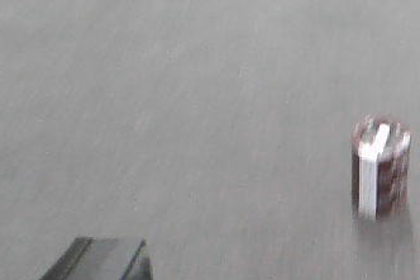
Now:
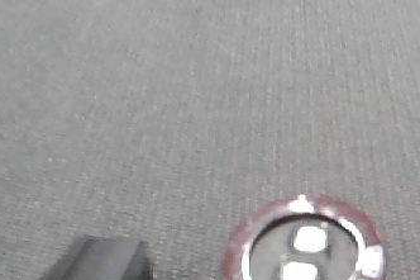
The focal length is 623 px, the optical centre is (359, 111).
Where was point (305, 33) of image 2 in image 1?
[373, 49]
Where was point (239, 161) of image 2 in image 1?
[342, 114]
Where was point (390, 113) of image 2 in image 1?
[418, 95]
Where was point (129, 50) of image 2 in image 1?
[279, 54]
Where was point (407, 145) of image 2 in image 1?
out of view
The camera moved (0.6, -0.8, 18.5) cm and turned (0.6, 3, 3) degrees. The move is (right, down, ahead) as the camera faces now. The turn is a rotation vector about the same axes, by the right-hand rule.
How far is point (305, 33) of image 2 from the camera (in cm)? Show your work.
Same point in image 1: (373, 49)
Lens distortion: small
With the camera's turn undone = (373, 49) rotated by (-0.6, -3, -3) degrees = (337, 56)
Shift in x = 337 - 305 = 32 px
Pixels from centre = 337 - 359 = -22 px
Depth = (focal length × move right - pixels from centre × move ahead) / shift = (623 × 0.6 - (-22) × 18.5) / 32 = (373.8 - (-407)) / 32 = 780.8 / 32 = 24.4 cm
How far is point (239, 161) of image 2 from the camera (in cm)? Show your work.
Same point in image 1: (342, 114)
Lens distortion: small
With the camera's turn undone = (342, 114) rotated by (-0.6, -3, -3) degrees = (310, 122)
Shift in x = 310 - 239 = 71 px
Pixels from centre = 310 - 359 = -49 px
Depth = (focal length × move right - pixels from centre × move ahead) / shift = (623 × 0.6 - (-49) × 18.5) / 71 = (373.8 - (-906.5)) / 71 = 1280.3 / 71 = 18.0 cm
